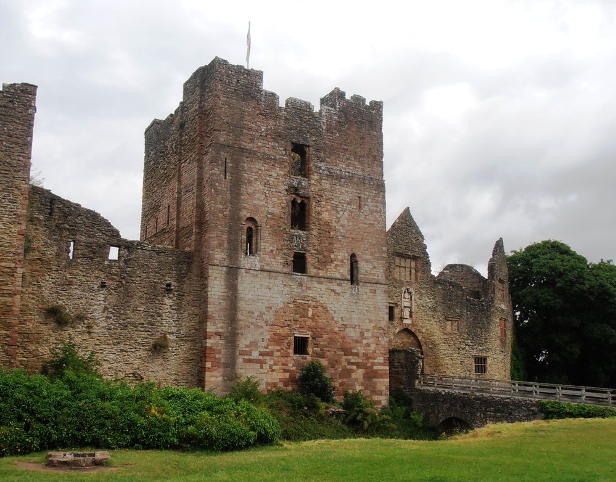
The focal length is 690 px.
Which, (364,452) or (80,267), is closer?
(364,452)

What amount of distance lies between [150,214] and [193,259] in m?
5.54

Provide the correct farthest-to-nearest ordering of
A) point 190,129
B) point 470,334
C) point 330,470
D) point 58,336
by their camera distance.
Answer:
point 470,334 > point 190,129 > point 58,336 > point 330,470

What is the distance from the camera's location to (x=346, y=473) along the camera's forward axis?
14203 millimetres

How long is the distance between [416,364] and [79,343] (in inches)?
591

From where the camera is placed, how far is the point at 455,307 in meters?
36.6

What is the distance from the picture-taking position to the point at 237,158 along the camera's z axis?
25170 mm

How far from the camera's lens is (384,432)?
83.4 ft

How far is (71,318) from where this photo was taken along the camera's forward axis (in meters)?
21.2

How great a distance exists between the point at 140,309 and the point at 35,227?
4295 millimetres

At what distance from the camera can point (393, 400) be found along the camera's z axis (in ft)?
94.9

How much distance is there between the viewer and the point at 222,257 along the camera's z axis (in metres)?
24.0

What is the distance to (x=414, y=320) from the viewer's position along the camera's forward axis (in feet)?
113

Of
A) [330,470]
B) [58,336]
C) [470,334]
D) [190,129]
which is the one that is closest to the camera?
[330,470]

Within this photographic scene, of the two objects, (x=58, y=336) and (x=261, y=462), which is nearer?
(x=261, y=462)

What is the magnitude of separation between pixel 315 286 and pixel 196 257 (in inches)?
189

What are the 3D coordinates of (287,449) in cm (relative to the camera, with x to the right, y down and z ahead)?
(-54, 547, 1789)

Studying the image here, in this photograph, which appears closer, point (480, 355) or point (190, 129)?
point (190, 129)

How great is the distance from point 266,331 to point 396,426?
6600 millimetres

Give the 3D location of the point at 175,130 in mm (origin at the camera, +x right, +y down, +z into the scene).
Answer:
(-5327, -4419, 27562)

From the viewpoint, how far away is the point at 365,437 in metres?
24.0

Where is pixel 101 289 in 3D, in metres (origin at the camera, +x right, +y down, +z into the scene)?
(-6.70, 1.57, 22.12)

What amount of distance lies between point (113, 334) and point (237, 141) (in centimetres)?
830
